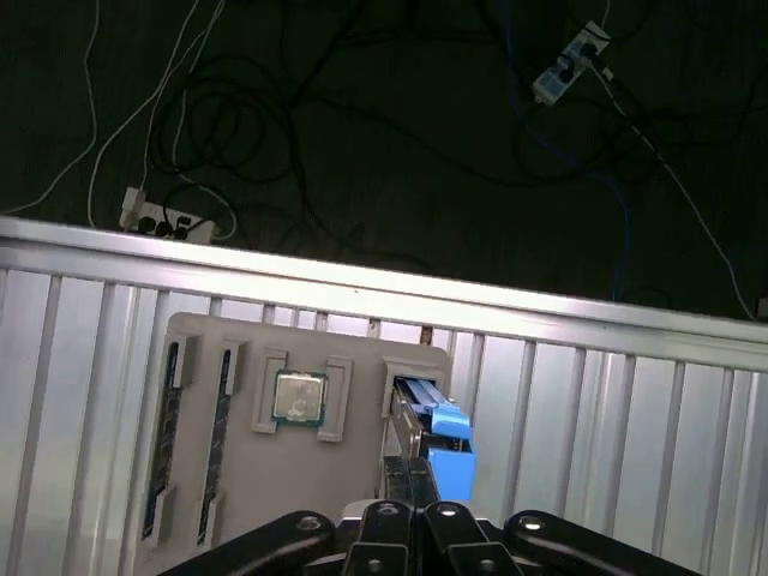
Q: How wide should I open the fingers to get around the processor chip near 300,390?
A: For the processor chip near 300,390, the width is 1.4 in.
Q: Give me the depth of the processor chip near 300,390.
A: The camera depth at the processor chip near 300,390 is 13.2 in.
Q: The grey parts tray near 270,423 is how far from the camera?
A: From the viewpoint of this photo, the grey parts tray near 270,423 is 13.3 in away.
